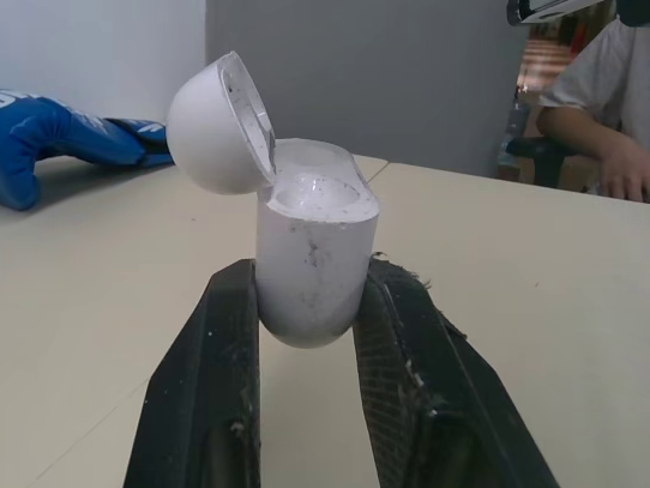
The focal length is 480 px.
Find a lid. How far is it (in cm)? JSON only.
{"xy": [220, 125], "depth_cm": 7.4}
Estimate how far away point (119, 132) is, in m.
0.551
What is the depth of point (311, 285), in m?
0.078
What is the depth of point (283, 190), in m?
0.077
